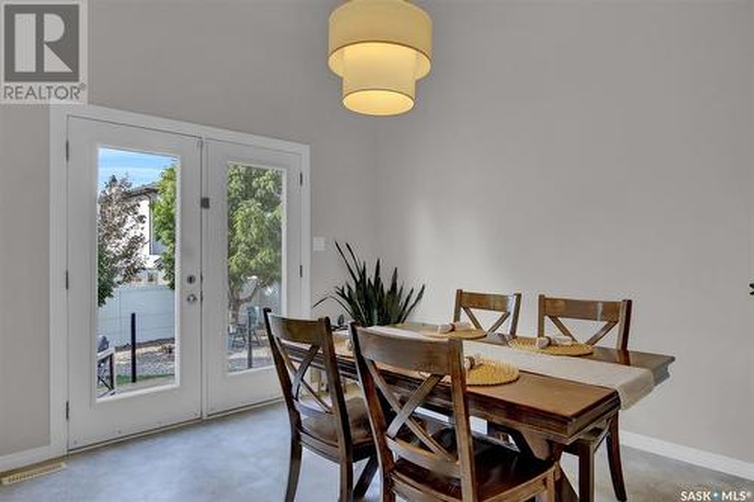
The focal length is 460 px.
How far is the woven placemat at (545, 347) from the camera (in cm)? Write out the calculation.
Opposite edges: (508, 342), (593, 350)
Actual size ~ 37.3 cm
Size in pixels = sqrt((593 - 508)**2 + (350 - 342)**2) = 85 px
Depth = focal length * actual size / size in pixels = 460 * 37.3 / 85 = 201.9 cm
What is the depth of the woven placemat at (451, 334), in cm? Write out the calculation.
Opposite edges: (425, 335), (486, 334)
Actual size ~ 31.2 cm
Size in pixels = sqrt((486 - 425)**2 + (335 - 334)**2) = 61 px
Depth = focal length * actual size / size in pixels = 460 * 31.2 / 61 = 235.3 cm
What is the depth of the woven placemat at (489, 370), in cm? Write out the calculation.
Opposite edges: (465, 373), (519, 373)
Actual size ~ 18.9 cm
Size in pixels = 519 - 465 = 54 px
Depth = focal length * actual size / size in pixels = 460 * 18.9 / 54 = 161.0 cm
